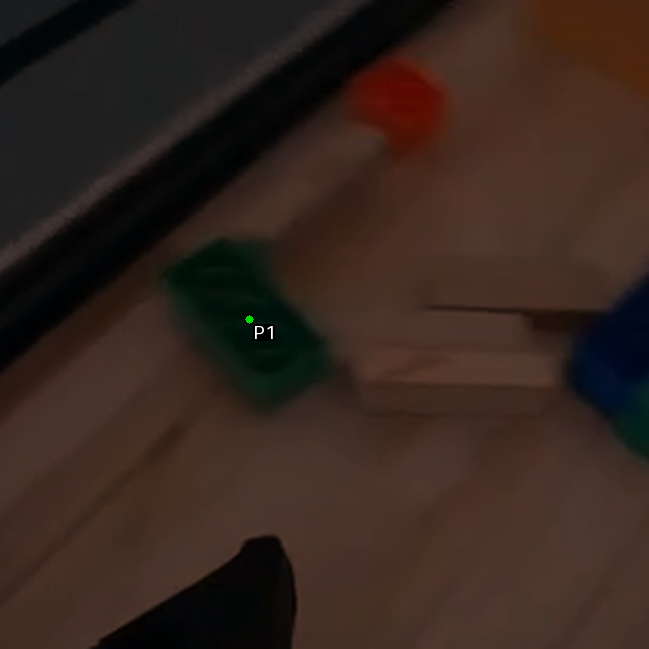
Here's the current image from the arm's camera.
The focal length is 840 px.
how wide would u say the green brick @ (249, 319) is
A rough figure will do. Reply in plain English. 4 cm wide.
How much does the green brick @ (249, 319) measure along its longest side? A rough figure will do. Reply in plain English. I'd guess 7 cm.
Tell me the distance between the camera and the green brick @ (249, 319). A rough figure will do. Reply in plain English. 30 cm from the camera.
